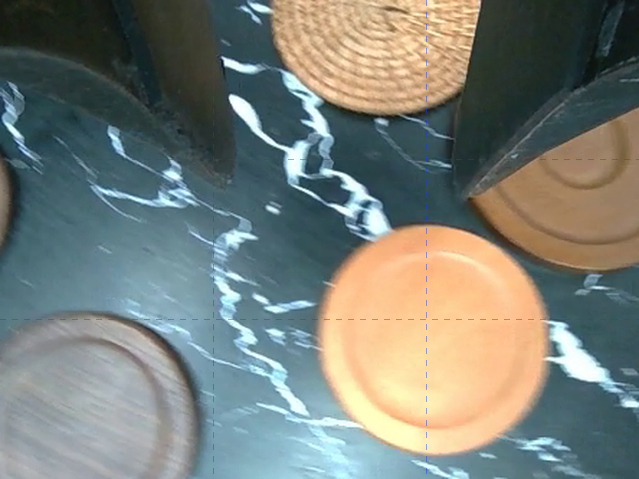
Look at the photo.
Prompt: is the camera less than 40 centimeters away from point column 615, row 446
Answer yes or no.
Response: yes

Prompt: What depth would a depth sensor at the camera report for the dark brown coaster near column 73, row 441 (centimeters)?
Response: 21

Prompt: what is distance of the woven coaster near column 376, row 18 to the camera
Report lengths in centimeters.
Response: 25

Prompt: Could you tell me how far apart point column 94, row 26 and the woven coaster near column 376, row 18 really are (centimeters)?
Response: 21

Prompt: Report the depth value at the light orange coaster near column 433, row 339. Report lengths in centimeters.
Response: 22

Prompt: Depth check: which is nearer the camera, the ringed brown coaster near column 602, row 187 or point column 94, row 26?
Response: point column 94, row 26

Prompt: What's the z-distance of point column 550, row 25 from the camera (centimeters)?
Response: 8

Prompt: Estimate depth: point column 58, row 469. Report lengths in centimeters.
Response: 21

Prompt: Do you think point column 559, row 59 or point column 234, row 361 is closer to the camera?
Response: point column 559, row 59

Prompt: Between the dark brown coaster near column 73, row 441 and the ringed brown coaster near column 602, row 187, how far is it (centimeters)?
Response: 23

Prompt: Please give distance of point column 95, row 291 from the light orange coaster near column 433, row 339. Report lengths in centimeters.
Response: 14

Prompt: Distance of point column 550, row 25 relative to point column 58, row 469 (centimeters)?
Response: 22

